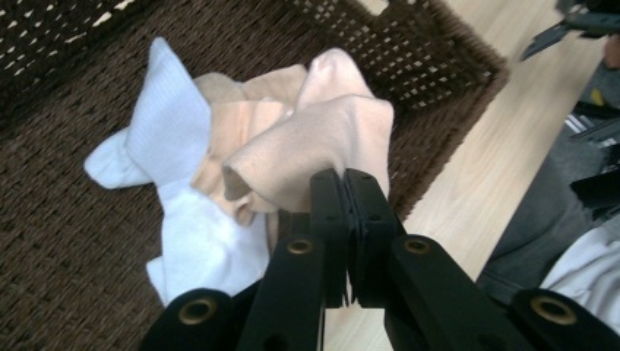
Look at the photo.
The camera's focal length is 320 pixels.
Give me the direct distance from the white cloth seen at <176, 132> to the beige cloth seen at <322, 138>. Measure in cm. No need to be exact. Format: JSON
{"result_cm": 15}
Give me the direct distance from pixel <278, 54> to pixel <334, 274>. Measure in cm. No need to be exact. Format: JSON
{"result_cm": 25}
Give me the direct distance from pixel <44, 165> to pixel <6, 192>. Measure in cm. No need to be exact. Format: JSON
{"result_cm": 3}
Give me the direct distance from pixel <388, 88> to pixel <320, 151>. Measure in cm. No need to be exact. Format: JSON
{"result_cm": 21}
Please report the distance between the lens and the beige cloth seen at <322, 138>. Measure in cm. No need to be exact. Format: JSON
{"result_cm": 13}
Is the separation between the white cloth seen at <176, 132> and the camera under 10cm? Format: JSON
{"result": false}
